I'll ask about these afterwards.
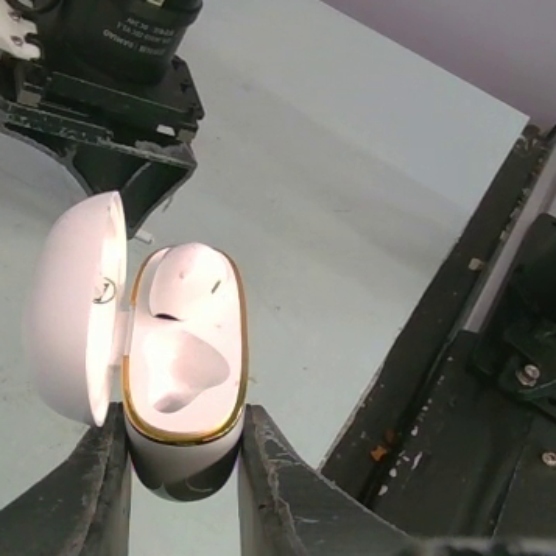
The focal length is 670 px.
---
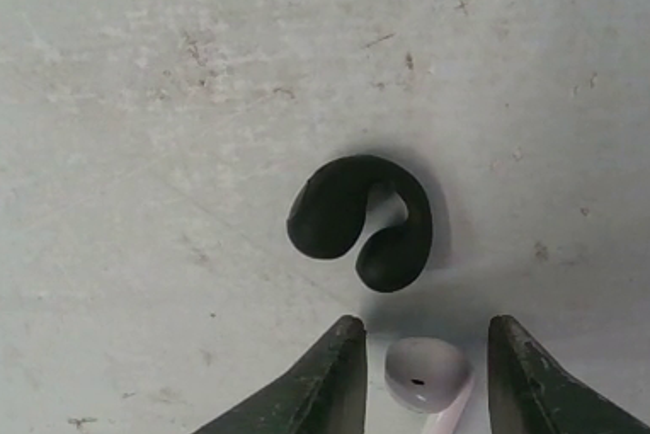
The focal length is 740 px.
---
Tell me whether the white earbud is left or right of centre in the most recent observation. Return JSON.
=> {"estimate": "right"}
